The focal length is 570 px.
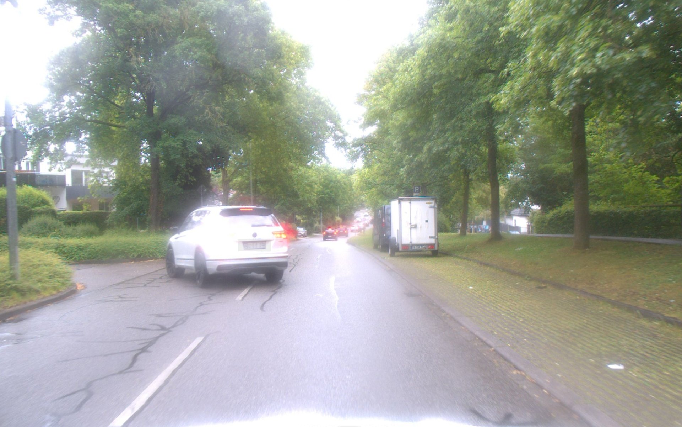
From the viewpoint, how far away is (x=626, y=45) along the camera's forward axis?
20.1 feet

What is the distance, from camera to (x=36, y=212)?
2836 centimetres

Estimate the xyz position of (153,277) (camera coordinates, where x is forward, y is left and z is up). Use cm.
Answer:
(1501, 504, -168)

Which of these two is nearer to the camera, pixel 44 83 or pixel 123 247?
pixel 123 247

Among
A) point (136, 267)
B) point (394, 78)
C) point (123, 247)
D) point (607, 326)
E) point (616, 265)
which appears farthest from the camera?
point (123, 247)

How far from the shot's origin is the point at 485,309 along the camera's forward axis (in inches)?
349

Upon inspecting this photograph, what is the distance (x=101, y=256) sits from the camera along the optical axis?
21904mm

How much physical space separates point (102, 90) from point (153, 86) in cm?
222

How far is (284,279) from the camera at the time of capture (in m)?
11.8

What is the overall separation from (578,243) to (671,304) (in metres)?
6.80

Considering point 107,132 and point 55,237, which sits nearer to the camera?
point 55,237

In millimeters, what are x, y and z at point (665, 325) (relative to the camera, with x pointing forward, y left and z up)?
(7416, -4124, -1416)

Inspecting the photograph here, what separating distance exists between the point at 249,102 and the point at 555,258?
1776 cm

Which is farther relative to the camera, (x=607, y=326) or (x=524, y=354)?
(x=607, y=326)

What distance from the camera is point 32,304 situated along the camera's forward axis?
9955 millimetres

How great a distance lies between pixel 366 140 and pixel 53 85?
24.4 meters

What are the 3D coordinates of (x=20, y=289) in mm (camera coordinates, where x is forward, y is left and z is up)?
(10305, 5866, -1350)

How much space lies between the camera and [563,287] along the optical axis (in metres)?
11.0

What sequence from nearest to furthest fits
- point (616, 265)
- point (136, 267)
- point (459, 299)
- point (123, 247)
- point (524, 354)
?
point (524, 354)
point (459, 299)
point (616, 265)
point (136, 267)
point (123, 247)

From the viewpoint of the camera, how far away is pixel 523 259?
1510 centimetres

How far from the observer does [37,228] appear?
2445cm

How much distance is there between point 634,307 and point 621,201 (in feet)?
58.5

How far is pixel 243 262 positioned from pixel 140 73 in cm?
1556
